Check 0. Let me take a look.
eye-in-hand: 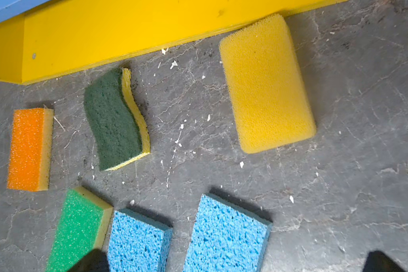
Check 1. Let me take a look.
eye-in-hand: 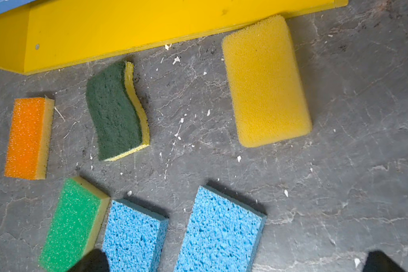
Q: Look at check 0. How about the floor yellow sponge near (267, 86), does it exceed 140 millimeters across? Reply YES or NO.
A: NO.
